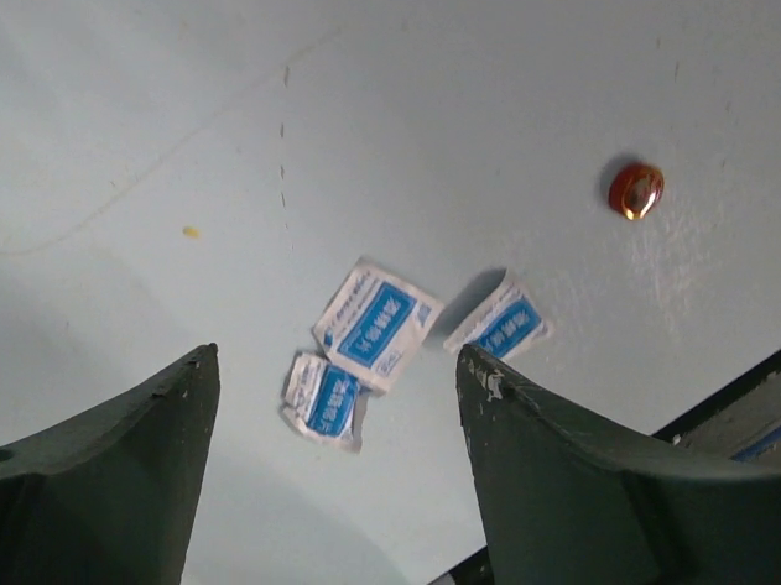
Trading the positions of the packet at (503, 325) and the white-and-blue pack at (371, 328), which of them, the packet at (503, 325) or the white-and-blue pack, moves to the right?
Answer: the white-and-blue pack
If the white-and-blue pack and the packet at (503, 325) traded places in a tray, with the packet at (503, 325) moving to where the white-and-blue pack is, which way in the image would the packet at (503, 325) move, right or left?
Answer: left
